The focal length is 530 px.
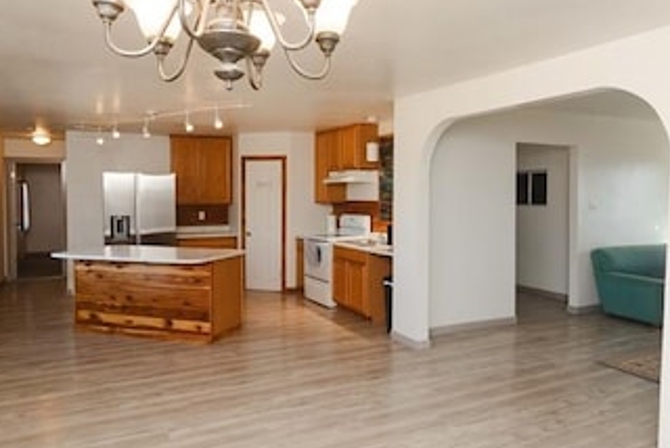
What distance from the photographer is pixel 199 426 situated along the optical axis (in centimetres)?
333

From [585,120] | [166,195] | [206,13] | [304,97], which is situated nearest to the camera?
[206,13]

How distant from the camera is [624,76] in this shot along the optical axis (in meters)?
2.88

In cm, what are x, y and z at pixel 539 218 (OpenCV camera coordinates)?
(285, -9, 728)

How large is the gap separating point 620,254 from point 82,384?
552cm

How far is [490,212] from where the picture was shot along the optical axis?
5.46 metres

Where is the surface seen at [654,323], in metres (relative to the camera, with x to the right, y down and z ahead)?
(3.37, 1.03, 5.52)

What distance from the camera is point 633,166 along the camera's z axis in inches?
262

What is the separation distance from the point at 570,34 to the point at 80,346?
15.7ft

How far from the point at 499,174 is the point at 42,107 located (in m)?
4.80

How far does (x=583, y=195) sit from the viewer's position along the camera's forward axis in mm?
6338

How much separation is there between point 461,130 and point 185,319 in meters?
3.27

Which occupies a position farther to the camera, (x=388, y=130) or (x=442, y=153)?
(x=388, y=130)

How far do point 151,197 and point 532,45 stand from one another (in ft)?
19.0

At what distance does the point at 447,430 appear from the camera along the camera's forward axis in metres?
3.25

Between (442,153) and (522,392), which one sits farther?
(442,153)

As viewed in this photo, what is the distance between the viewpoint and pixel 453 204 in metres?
5.26

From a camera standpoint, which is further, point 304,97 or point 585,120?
point 585,120

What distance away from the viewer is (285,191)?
25.4 ft

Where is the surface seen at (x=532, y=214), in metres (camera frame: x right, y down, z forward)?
(2.80, -0.15, 7.39)

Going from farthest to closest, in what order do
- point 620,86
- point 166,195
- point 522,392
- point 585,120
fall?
1. point 166,195
2. point 585,120
3. point 522,392
4. point 620,86

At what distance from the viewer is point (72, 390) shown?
12.9 feet

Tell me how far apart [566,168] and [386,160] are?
2319 millimetres
